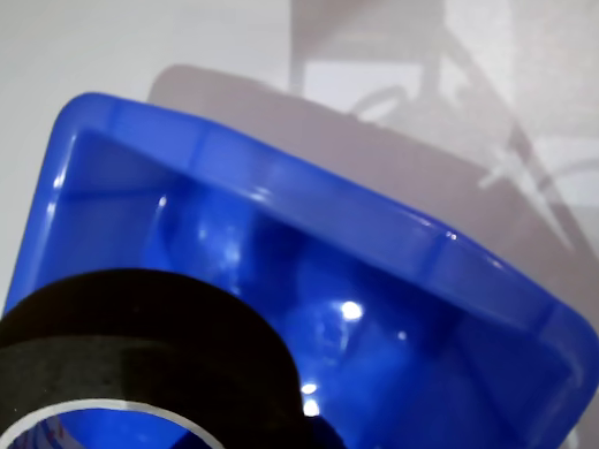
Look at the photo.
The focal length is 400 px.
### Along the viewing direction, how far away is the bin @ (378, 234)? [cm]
The depth is 8 cm.

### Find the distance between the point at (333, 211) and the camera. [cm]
About 8 cm from the camera.

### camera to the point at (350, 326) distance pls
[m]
It's about 0.14 m away.

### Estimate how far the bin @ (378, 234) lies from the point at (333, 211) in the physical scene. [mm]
About 10 mm, straight-line.

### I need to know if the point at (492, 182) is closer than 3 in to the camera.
no

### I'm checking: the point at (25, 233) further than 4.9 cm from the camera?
yes

